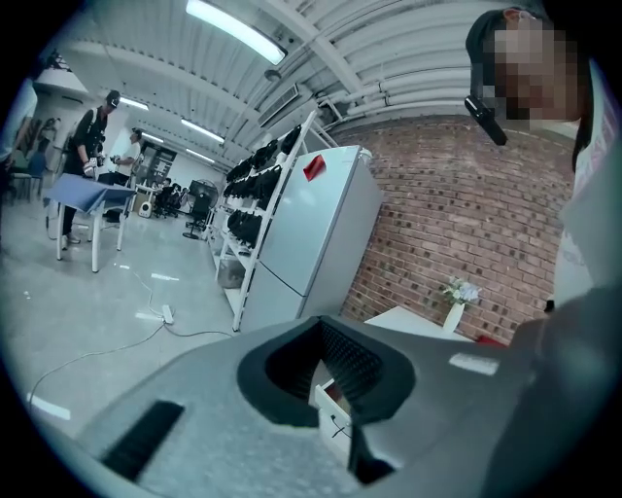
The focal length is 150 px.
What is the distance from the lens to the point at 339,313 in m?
1.218

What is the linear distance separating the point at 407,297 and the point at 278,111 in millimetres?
2921

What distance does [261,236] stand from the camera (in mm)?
1074

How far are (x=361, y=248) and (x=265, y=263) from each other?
704 mm

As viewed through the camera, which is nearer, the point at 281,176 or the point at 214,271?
the point at 281,176

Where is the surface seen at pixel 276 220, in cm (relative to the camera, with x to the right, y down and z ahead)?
(-28.3, -17.2, 102.9)

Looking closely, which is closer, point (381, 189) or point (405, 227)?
point (405, 227)

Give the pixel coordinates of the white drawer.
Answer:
[330, 407]

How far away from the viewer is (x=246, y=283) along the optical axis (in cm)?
108.4

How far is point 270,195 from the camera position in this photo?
1.103 meters

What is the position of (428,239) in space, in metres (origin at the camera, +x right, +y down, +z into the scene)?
(0.797, -0.031, 0.891)

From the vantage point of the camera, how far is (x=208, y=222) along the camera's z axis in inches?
146.08

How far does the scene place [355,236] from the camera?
0.947 metres

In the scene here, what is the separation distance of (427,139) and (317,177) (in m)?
1.172

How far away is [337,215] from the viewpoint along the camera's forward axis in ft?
2.427

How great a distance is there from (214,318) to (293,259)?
1037 mm

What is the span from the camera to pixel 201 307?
1141 mm

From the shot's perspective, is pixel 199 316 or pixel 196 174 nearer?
pixel 199 316

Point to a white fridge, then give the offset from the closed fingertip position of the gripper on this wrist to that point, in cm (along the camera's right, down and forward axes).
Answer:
[311, 224], offset (-3.1, -16.3, 68.2)
